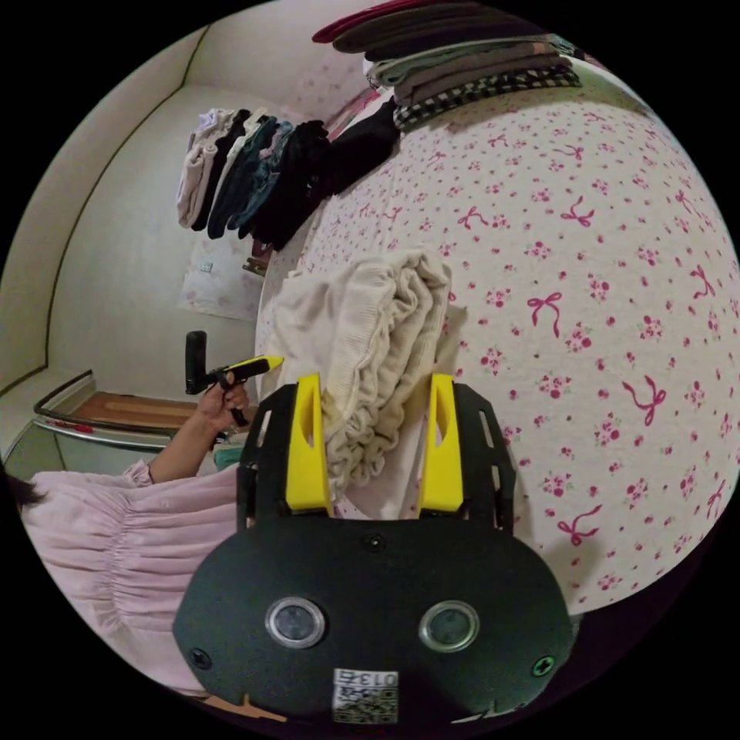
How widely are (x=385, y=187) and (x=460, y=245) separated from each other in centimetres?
27.2

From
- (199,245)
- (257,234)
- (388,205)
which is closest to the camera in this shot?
(388,205)

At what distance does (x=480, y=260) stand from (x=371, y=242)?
0.749ft

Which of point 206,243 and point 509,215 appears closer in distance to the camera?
point 509,215

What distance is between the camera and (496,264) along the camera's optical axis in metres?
0.19

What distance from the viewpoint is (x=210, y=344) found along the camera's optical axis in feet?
6.65

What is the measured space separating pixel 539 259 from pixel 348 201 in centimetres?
50.0

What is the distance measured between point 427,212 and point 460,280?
0.14 meters

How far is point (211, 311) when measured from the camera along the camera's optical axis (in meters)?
1.97

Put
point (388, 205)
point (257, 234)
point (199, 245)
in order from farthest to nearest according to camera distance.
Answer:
point (199, 245)
point (257, 234)
point (388, 205)

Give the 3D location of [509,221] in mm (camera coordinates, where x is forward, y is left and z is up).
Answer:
(177, -155, 173)

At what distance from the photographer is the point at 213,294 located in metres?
1.94

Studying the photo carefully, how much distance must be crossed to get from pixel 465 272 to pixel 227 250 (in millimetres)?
2741

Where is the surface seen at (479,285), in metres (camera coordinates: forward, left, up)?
(0.204, -0.116, 0.097)

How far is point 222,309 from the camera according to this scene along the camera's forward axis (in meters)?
2.04

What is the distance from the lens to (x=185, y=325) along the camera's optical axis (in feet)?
6.00

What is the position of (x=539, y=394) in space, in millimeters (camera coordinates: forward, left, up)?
(154, -144, -16)

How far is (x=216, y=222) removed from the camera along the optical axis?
1.889ft

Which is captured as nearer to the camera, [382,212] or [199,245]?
[382,212]

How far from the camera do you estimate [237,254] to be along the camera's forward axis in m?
1.98

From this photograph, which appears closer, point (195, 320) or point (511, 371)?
point (511, 371)

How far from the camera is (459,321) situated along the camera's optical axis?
0.720 ft

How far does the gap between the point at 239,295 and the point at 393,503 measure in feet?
8.74
